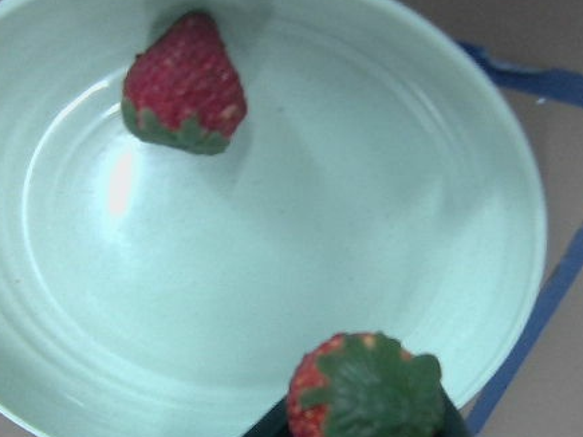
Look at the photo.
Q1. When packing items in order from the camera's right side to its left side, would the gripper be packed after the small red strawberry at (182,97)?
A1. No

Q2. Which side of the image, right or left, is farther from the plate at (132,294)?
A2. Right

